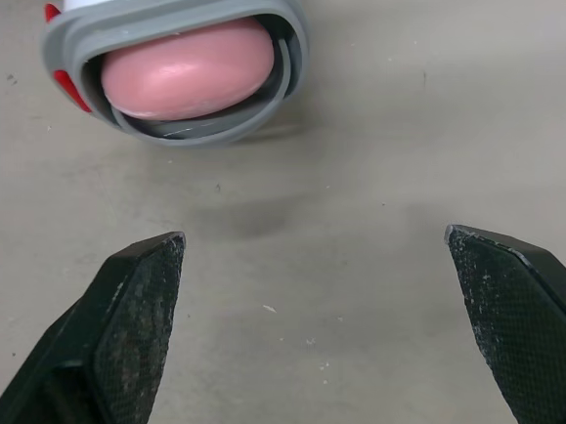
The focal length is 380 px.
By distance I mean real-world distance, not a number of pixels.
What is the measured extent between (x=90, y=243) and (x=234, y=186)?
0.052 meters

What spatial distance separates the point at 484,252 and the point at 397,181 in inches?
2.07

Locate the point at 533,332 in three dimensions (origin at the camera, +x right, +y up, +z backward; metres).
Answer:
(0.045, -0.022, -0.067)

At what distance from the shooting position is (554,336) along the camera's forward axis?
0.063m

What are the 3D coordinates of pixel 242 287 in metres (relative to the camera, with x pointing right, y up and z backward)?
(-0.013, -0.025, -0.126)

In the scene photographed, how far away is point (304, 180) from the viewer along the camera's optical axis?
133 millimetres

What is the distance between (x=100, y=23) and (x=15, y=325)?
3.92 inches

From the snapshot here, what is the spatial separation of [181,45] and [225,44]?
11mm

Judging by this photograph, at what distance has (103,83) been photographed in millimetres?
99

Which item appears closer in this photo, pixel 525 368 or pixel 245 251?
pixel 525 368

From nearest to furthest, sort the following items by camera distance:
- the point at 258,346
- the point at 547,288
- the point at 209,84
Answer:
the point at 547,288 → the point at 209,84 → the point at 258,346

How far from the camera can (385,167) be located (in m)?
0.133

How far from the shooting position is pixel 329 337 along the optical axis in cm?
12.2

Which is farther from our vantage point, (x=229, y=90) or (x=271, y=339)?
(x=271, y=339)

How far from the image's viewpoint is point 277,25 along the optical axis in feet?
0.324

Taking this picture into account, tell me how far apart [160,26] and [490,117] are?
0.375 feet

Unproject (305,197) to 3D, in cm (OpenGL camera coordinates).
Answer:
(0.8, 0.5, -13.1)

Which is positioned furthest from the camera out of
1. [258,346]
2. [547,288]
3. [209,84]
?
[258,346]

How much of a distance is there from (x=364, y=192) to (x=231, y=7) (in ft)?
0.235

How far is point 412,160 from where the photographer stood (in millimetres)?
133

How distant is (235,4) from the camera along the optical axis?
8.9 cm

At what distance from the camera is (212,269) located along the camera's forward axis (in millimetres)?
127

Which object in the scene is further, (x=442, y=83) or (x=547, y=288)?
(x=442, y=83)
